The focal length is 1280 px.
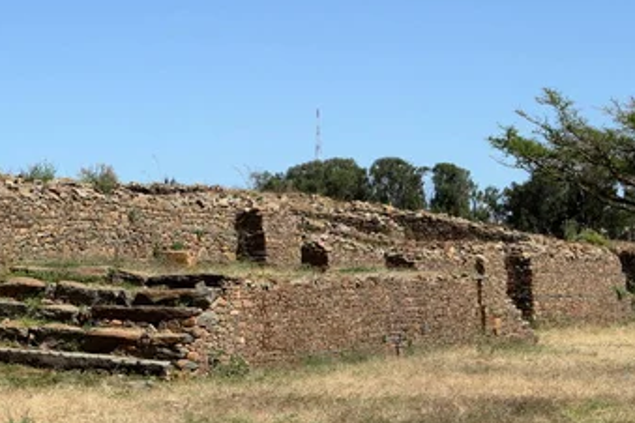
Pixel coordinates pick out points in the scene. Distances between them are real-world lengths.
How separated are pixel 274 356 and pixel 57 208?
5.36 m

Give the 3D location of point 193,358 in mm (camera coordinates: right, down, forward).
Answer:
(-1608, 1911, 16664)

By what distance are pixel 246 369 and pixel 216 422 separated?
394 centimetres

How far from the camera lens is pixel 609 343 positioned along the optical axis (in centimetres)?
2361

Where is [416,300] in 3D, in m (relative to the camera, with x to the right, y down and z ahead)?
(1.64, 1.47, 21.29)

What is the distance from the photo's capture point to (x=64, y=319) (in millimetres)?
17646

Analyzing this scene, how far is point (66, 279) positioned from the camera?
61.6 ft

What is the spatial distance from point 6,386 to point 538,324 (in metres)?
13.7

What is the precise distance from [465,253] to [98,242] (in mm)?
7274

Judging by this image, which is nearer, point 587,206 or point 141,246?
point 141,246

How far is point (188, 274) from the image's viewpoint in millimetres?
18015

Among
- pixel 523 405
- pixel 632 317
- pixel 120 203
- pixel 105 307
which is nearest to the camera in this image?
pixel 523 405

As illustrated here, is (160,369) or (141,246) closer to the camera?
(160,369)

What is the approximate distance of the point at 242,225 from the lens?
81.4ft

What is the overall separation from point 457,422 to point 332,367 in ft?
17.1

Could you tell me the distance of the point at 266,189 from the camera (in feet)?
112

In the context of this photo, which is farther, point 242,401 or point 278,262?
point 278,262

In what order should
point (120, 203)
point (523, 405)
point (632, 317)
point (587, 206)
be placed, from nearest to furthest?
point (523, 405) < point (120, 203) < point (632, 317) < point (587, 206)

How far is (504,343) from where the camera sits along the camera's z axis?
74.0 feet

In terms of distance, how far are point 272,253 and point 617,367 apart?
7708 mm

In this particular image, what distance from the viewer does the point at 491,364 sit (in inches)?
745

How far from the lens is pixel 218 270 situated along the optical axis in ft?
64.7

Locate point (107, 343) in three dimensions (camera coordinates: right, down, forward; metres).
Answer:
(-2.76, 1.74, 16.84)
